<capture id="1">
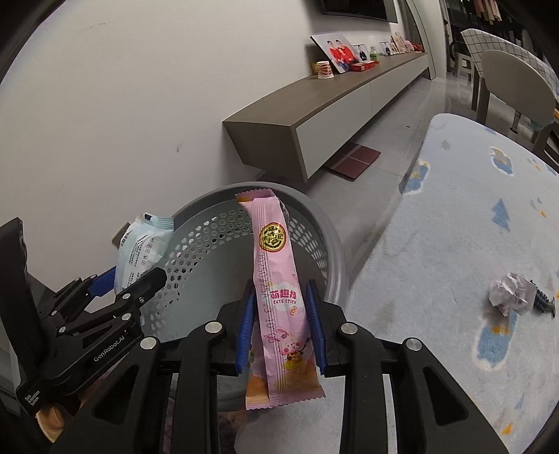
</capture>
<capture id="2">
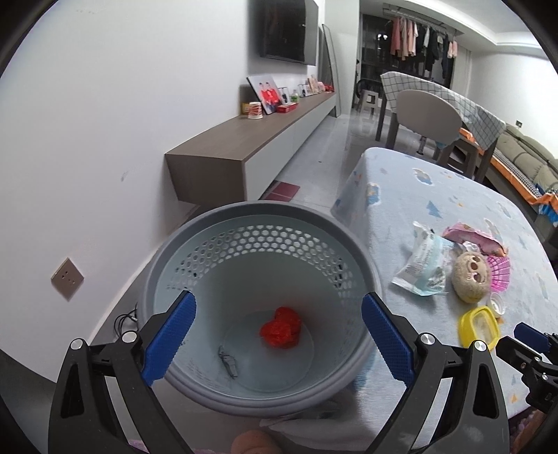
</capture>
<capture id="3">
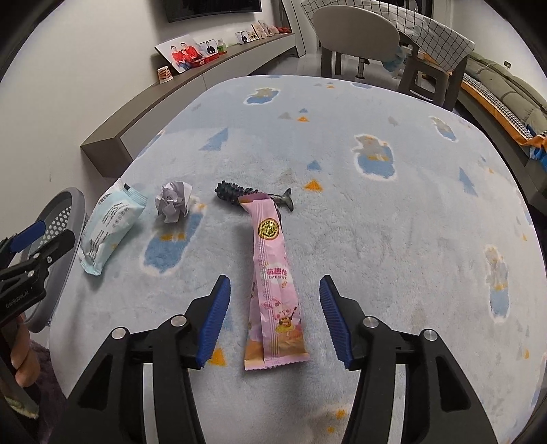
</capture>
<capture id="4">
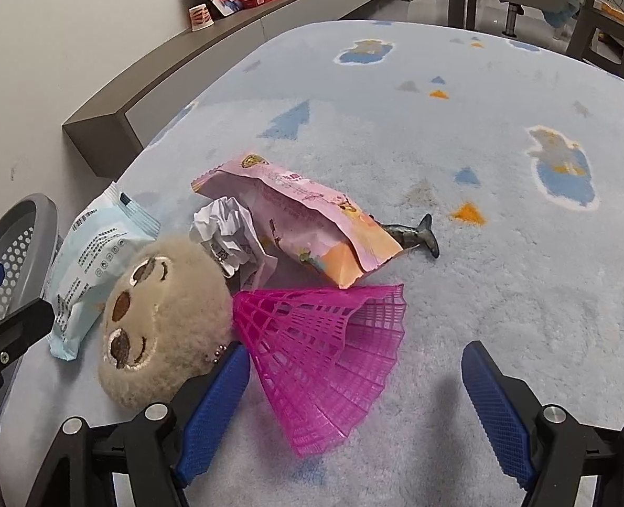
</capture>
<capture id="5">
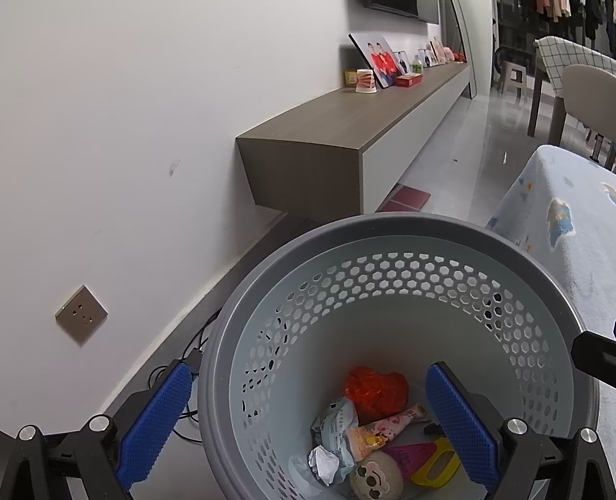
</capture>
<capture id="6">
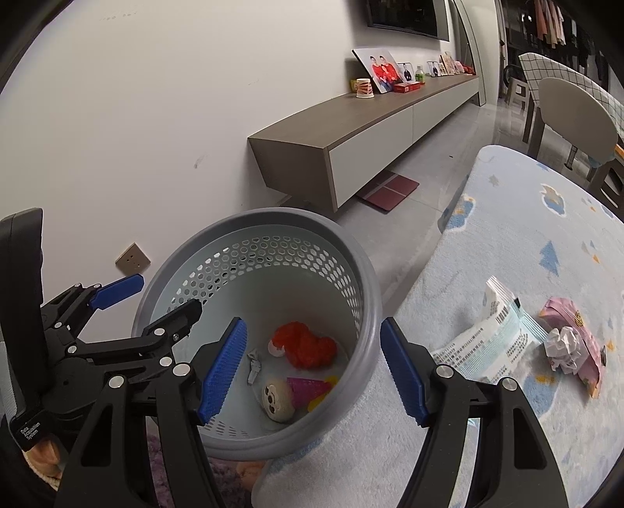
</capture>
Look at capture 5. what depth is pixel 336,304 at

Pixel 336,304 sits 0.280 m from the camera.

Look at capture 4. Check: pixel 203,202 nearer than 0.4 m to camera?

Yes

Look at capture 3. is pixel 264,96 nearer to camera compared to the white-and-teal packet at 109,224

No

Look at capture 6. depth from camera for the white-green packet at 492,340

The distance from the camera to the white-green packet at 492,340 is 0.122 m.

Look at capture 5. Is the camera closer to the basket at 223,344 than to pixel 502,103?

Yes

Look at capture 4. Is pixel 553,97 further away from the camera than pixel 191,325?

Yes

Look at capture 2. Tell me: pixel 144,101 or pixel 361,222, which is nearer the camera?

Between pixel 144,101 and pixel 361,222, the one closer to the camera is pixel 361,222.

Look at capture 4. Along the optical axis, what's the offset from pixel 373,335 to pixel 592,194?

Pixel 592,194 sits deeper in the scene than pixel 373,335, by 0.021 m.

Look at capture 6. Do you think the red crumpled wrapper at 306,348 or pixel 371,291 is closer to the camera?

Of the red crumpled wrapper at 306,348 and pixel 371,291, nearest the camera position is pixel 371,291.

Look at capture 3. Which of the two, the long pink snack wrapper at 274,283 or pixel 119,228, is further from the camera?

In terms of distance to the camera, between the long pink snack wrapper at 274,283 and pixel 119,228 the larger belongs to pixel 119,228.

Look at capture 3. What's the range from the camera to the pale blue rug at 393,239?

From the lens, the pale blue rug at 393,239 is about 0.162 m away.

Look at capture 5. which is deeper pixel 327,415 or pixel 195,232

Of pixel 327,415 and pixel 195,232, the one sitting further away is pixel 195,232.

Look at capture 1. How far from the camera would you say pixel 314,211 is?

Pixel 314,211 sits 0.209 m from the camera.

